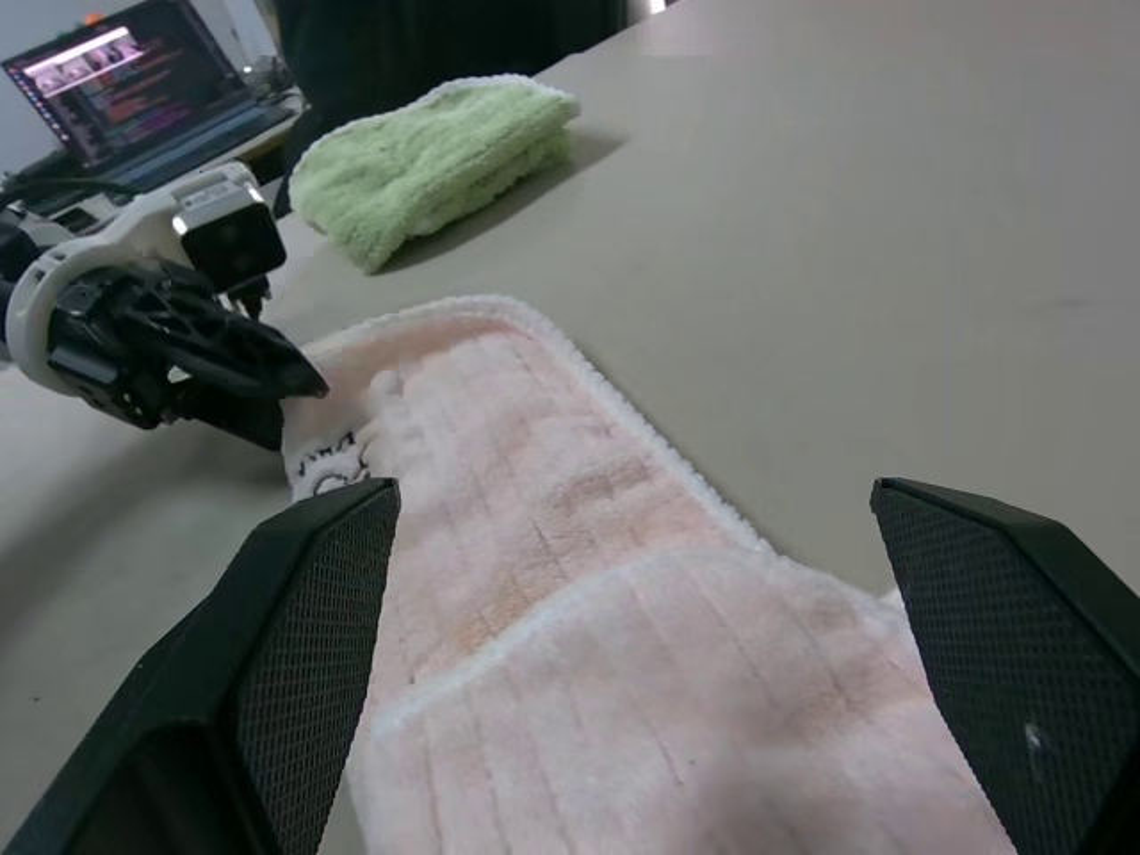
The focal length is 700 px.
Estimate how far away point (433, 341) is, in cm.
30.2
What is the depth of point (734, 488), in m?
0.200
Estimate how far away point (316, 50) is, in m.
0.811
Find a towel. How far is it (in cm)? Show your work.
Location: (398, 173)
Opposite edges: (312, 226), (549, 87)
Size in pixels = √((549 − 312)² + (226 − 87)²) = 275 px
Physical size ≈ 17.8 cm
Distance = focal length × physical size ÷ size in pixels = 700 × 17.8 ÷ 275 = 45.3 cm
